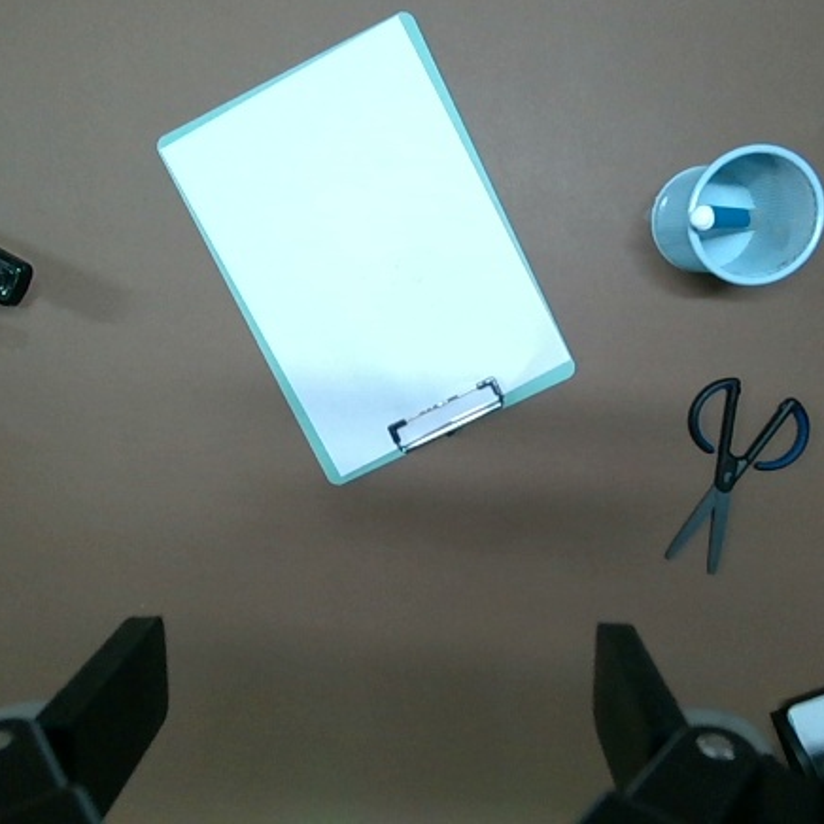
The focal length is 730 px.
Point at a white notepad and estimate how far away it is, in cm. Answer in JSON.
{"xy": [337, 189], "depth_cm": 56.9}
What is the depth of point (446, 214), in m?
0.57
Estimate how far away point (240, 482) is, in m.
0.61
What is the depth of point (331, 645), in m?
0.63
